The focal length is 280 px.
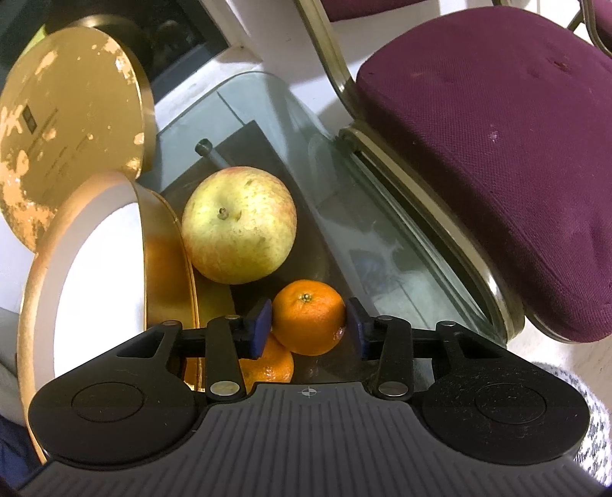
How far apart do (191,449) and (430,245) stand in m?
0.22

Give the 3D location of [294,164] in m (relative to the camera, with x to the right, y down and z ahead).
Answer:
(-0.019, -0.082, 0.295)

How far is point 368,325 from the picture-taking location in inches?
4.02

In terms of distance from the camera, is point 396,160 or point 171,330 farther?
point 396,160

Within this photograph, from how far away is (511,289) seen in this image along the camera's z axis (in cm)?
17.6

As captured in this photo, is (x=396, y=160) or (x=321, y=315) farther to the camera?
(x=396, y=160)

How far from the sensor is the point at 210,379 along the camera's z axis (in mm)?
60

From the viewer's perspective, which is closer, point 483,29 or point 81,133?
point 483,29

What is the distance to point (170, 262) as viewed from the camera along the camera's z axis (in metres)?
0.16

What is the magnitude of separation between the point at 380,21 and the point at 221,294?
1.442 feet

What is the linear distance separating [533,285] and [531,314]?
0.04 metres

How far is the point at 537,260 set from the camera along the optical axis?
0.15 m

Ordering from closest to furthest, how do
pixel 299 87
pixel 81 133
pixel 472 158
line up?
pixel 472 158
pixel 81 133
pixel 299 87

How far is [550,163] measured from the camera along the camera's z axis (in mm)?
157

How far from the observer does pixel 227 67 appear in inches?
15.92

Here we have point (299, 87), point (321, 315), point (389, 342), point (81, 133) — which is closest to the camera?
point (389, 342)

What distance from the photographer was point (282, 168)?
0.30 meters

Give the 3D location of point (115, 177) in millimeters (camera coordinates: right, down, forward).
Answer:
(-199, -65, 232)

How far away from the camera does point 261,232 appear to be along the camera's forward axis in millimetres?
159

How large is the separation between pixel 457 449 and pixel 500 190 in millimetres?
187

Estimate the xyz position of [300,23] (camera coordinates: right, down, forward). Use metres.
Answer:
(-0.017, -0.313, 0.320)

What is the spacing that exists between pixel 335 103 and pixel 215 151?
0.803 feet

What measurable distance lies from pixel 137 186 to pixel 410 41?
32.3 centimetres
